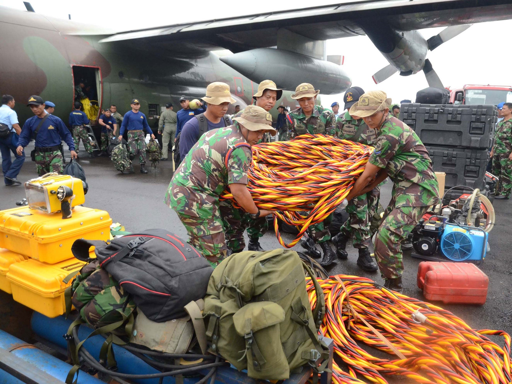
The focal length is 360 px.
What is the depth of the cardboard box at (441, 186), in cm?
536.3
